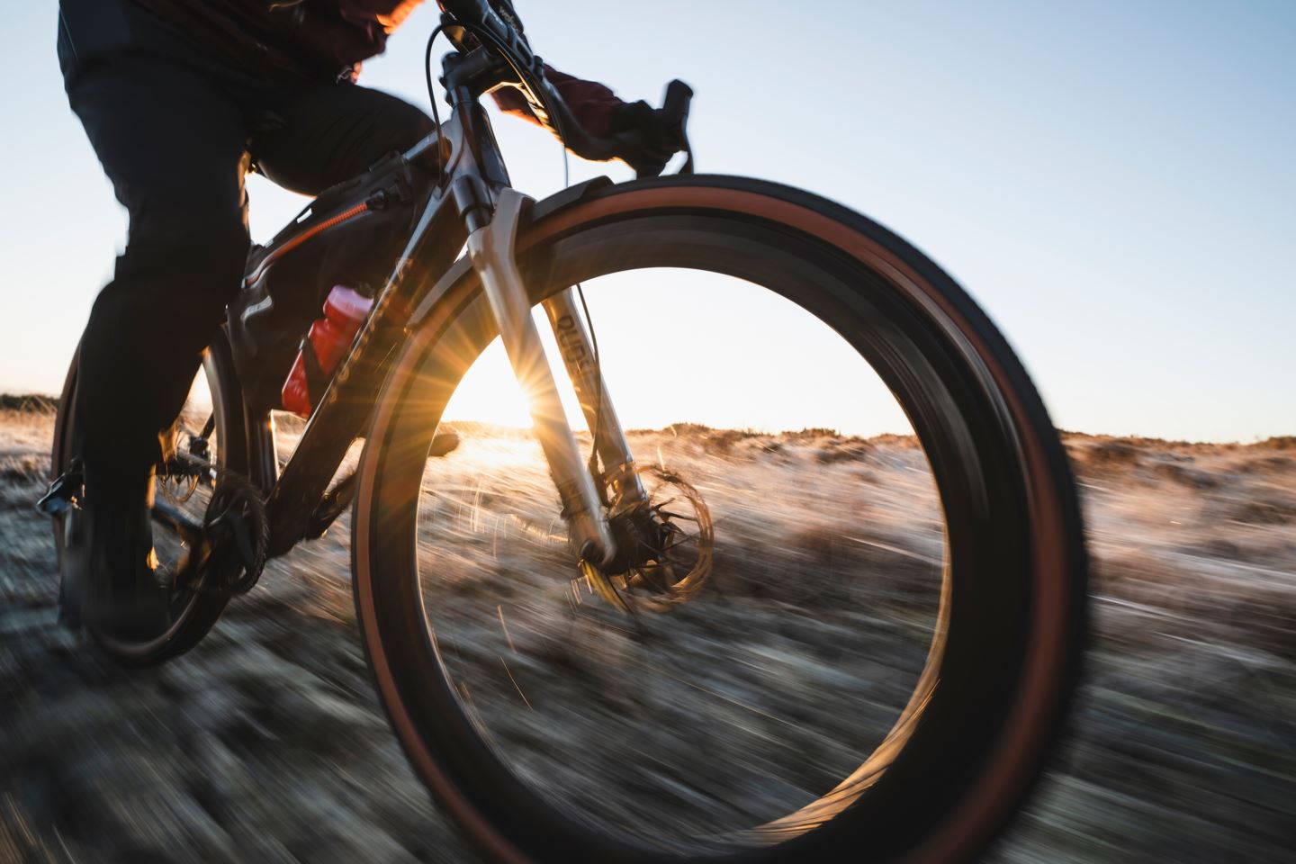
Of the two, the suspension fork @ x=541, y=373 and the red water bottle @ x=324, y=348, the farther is the red water bottle.
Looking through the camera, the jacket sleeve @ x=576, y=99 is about 100.3 cm away.
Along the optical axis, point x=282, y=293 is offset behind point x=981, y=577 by 61.6 cm.
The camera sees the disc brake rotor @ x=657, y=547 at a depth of 94.5 cm.
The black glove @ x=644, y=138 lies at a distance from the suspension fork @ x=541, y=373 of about 27.1 cm.
